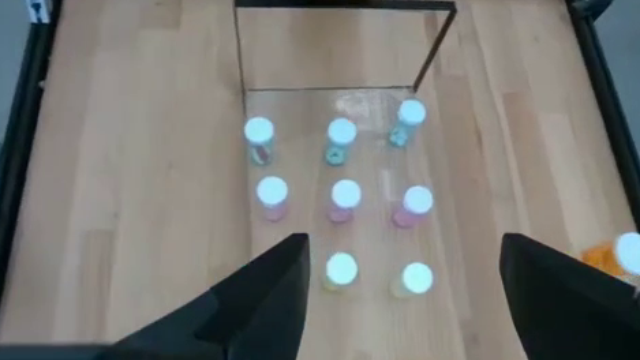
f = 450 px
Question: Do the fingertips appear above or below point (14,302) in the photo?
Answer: The fingertips appear above point (14,302) in the photo.

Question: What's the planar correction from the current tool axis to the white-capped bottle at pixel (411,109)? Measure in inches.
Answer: To center the white-capped bottle at pixel (411,109) on the tool axis, the gripper moves 1.7 in right and 1.3 in down.

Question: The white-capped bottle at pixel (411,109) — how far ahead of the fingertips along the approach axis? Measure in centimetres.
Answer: In the gripper's forward direction, the gap from the tips to the white-capped bottle at pixel (411,109) measures 35.3 cm.

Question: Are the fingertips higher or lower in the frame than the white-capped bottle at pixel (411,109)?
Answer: In the frame, the fingertips appear lower than the white-capped bottle at pixel (411,109).

